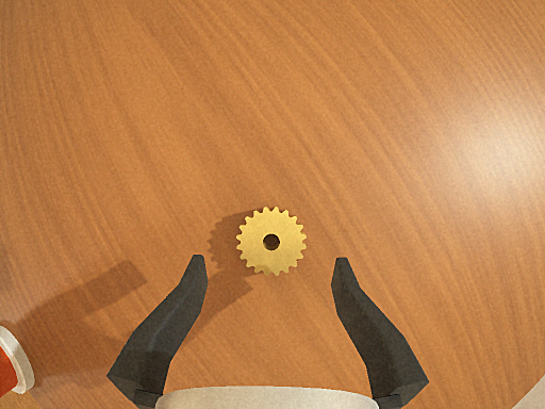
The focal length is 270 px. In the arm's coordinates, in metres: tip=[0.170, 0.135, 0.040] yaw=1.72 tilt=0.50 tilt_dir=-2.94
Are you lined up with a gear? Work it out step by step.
Gear: at (271, 256)
Spot straight below the gripper: (271, 261)
Gap right in the image ≈ 0.000 m
Gap up in the image ≈ 0.003 m
Image right, in the arm's axes = (cos(yaw), sin(yaw)) = (cos(1.72), sin(1.72)) = (-0.149, 0.989)
Image up, in the arm's axes = (-sin(yaw), cos(yaw)) = (-0.989, -0.149)
Move = gap right · image right + gap up · image up = 0.000 · (-0.149, 0.989) + 0.003 · (-0.989, -0.149) = (-0.003, 0.000) m
New position = tip + move = (0.170, 0.135) + (-0.003, 0.000) = (0.167, 0.135) m
Distance to move = √((-0.003)² + 0.000²) = 0.003 m
Lined up (within 0.02 m)? 0.003 < 0.02, so yes
